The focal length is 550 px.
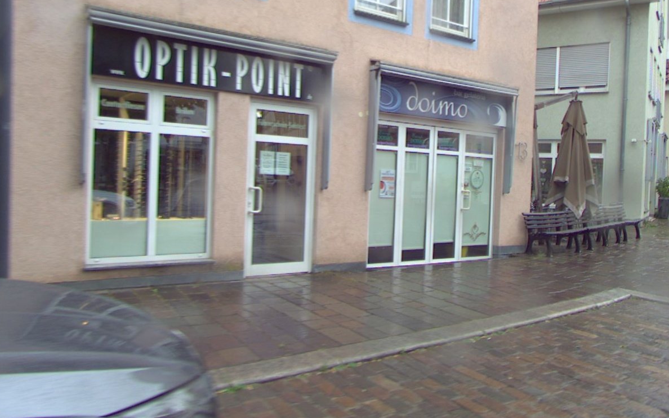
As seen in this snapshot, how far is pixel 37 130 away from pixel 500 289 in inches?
306

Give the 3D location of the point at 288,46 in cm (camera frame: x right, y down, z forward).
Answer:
(-59, -201, 709)

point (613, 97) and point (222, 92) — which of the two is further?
point (613, 97)

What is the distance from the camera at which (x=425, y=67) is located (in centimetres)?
855

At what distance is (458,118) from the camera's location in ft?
30.4

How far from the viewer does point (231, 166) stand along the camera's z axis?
6991 millimetres

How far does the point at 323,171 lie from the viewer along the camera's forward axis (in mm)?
7690

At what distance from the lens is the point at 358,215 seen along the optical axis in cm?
821

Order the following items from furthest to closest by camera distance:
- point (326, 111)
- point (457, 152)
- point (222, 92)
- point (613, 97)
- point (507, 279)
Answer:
point (613, 97)
point (507, 279)
point (457, 152)
point (326, 111)
point (222, 92)

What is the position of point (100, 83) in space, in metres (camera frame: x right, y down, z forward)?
(-2.62, -1.35, 6.21)

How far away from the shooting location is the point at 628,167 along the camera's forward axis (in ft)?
51.9

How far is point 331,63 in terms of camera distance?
25.4 feet

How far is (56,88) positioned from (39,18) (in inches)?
27.4

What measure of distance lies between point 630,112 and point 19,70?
15519mm

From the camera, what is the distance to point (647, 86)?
17203 millimetres

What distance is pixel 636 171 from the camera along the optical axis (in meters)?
15.7

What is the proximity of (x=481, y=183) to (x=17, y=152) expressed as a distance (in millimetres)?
7282

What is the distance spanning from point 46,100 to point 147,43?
4.08 feet

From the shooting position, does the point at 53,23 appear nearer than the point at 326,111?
Yes

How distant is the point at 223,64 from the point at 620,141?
521 inches

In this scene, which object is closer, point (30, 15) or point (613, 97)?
point (30, 15)

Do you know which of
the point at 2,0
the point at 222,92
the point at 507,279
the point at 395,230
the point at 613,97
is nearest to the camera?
the point at 2,0

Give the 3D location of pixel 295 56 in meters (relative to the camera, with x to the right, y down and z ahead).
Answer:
(-0.51, -1.96, 7.33)
